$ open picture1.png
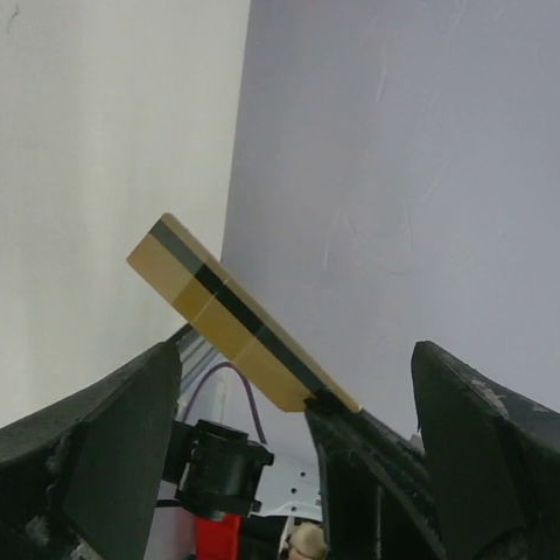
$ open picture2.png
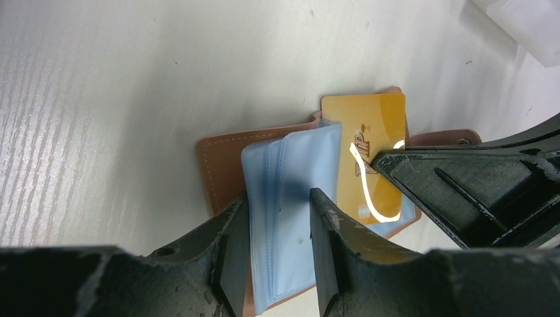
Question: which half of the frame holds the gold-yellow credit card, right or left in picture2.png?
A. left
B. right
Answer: B

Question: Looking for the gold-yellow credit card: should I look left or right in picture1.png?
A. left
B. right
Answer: A

